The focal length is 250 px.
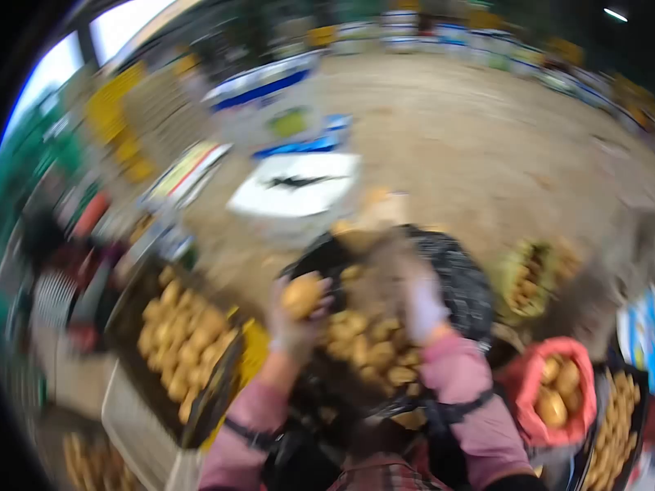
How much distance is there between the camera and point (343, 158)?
3.247 feet

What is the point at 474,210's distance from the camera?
117.4 cm

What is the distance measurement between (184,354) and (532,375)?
96.9 cm

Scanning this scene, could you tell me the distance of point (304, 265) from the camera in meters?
1.080

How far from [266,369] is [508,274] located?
810 millimetres

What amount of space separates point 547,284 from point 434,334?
68.7 centimetres

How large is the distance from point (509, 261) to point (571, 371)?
455 mm

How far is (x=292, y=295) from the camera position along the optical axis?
0.393 metres

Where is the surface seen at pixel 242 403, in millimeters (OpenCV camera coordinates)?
(-139, 233, 312)

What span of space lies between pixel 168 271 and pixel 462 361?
3.140ft

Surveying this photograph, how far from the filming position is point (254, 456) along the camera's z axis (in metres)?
0.261

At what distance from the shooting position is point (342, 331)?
0.851m

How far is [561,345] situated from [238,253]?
4.676 ft

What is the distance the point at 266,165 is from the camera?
1.079 meters

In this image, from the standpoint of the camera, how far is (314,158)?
102.1cm

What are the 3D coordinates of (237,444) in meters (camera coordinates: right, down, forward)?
(-0.147, 0.283, 0.265)

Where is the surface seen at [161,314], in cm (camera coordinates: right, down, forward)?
(-65.4, 24.5, 79.4)

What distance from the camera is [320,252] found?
1.070 meters
